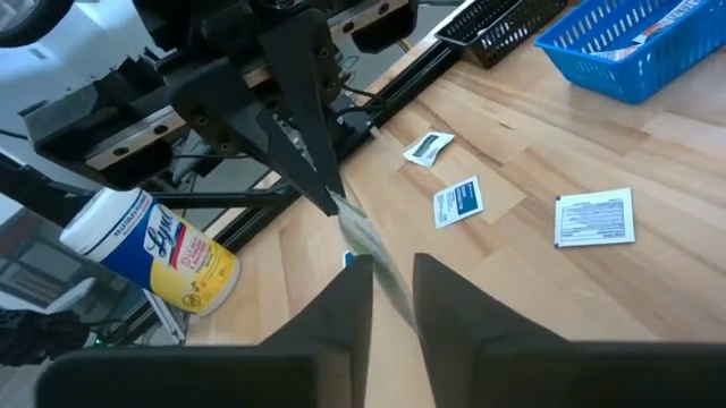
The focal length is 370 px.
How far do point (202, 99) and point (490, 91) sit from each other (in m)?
0.40

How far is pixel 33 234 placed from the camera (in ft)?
9.29

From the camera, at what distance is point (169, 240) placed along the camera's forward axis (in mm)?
483

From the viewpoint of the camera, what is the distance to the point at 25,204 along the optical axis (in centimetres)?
49.4

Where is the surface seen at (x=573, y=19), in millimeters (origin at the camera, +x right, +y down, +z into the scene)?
(211, -184, 358)

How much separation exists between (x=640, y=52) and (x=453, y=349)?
0.32 meters

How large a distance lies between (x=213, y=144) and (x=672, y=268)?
0.27m

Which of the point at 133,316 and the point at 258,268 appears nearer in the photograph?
the point at 258,268

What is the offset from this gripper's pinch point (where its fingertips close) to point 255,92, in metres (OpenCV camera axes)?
(-0.062, -0.075, 0.072)

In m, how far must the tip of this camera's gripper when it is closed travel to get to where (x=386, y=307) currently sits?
0.24

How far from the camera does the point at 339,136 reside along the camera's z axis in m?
0.58

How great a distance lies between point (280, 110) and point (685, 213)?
26.1 cm

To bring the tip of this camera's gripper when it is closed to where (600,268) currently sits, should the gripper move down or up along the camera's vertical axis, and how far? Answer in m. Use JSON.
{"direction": "down", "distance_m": 0.023}

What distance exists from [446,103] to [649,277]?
343 mm

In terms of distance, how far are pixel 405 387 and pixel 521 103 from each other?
31.9cm

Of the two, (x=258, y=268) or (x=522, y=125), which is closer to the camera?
(x=522, y=125)

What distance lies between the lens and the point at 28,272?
9.348ft

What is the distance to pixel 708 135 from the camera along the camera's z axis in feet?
0.84

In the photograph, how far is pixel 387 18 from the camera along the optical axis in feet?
0.67

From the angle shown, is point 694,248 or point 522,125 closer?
point 694,248

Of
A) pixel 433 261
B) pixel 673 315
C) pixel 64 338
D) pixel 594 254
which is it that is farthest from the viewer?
pixel 64 338

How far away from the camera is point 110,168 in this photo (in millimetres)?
176

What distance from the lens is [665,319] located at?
8.15 inches

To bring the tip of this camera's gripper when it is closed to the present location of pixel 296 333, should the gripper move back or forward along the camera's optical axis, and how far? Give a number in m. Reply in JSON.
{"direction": "back", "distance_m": 0.049}

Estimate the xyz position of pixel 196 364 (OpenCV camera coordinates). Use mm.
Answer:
(-15, 15, 34)

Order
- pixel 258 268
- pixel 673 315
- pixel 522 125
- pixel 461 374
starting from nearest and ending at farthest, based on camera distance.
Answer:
pixel 461 374 < pixel 673 315 < pixel 522 125 < pixel 258 268

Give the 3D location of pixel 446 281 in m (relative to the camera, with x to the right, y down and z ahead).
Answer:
(0.020, 0.017, 0.084)
